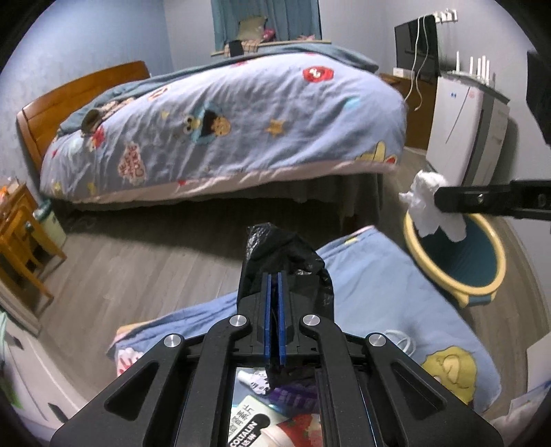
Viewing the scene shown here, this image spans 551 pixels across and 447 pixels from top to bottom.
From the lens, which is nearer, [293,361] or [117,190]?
[293,361]

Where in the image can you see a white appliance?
[465,134]

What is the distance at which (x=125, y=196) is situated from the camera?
0.674m

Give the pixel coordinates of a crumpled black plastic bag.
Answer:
(286, 261)

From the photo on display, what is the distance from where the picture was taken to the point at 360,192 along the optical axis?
538mm

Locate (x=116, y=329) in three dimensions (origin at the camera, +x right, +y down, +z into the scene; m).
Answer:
(-0.511, 0.328, 0.479)

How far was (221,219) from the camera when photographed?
31.60 inches

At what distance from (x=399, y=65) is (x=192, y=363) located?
6.735 feet

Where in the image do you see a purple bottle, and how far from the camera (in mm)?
(296, 395), 176 mm

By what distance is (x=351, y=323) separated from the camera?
0.840 feet

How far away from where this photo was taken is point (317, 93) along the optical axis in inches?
15.55

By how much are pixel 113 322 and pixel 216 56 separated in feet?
10.611

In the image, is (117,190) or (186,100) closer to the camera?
(186,100)

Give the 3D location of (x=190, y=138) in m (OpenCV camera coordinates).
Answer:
(-0.238, -0.249, 0.524)

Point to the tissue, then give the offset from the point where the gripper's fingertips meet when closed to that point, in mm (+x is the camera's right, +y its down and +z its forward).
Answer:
[430,206], offset (124, -51, 4)

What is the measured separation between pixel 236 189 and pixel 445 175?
0.999 meters

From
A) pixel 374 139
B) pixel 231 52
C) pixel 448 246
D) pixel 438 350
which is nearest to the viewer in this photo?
pixel 438 350

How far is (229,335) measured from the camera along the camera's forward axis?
0.071 metres

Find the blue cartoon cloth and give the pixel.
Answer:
[386, 282]

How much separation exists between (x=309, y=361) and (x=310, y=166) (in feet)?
1.326

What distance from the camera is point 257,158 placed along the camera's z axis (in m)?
0.486

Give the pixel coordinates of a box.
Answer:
(248, 426)

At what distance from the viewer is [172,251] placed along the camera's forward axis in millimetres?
709
